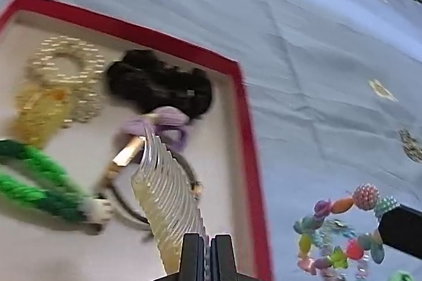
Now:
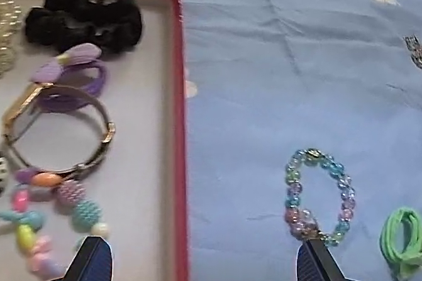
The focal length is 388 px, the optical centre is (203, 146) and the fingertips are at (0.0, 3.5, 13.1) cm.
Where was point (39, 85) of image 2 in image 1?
[138, 139]
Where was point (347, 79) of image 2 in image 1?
[358, 164]
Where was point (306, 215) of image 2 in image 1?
[335, 272]
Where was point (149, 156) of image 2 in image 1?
[224, 214]
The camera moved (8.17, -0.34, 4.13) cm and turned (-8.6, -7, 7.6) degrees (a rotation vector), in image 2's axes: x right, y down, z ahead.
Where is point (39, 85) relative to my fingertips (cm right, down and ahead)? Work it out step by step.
Same point in image 1: (138, 139)
Lens distortion: too large to triangulate
Depth ≈ 20.8 cm
Right of the camera ≈ -9.5 cm
Down from the camera ≈ -3.6 cm
Offset = (right, down, depth) - fingertips = (-9.5, -3.6, 20.8) - (0.0, 3.5, 13.1) = (-9.5, -7.1, 7.7) cm
Between the fingers? no
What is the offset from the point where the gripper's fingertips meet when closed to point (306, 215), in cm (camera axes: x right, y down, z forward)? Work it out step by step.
Same point in image 1: (335, 272)
Lens distortion: too large to triangulate
Depth ≈ 23.5 cm
Right of the camera ≈ 6.4 cm
Down from the camera ≈ 4.3 cm
Offset = (right, down, depth) - fingertips = (6.4, 4.3, 23.5) - (0.0, 3.5, 13.1) = (6.4, 0.8, 10.4) cm
Between the fingers? no
